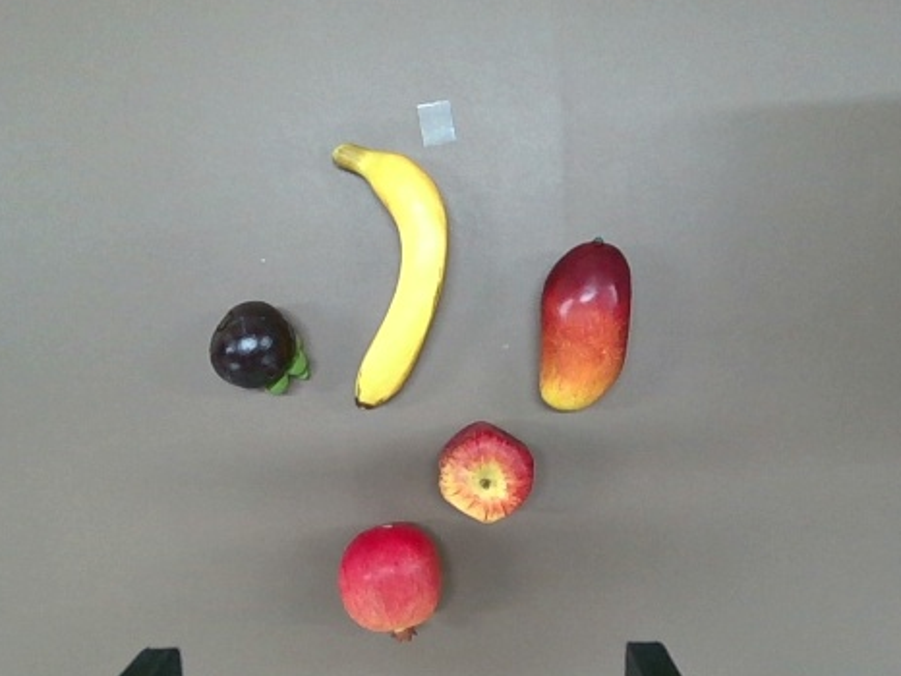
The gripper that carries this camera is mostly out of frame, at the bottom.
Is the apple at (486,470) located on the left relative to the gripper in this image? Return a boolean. false
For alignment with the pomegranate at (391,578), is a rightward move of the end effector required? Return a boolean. false
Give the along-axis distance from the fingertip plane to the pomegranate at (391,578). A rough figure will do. About 36cm.
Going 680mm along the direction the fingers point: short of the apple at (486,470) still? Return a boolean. false
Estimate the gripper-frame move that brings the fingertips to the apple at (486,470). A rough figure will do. 3cm right, 3cm down, 36cm forward.
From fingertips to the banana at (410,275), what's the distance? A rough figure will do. roughly 39cm
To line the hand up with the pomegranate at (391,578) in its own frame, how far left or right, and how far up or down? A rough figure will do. 4cm left, 11cm down.
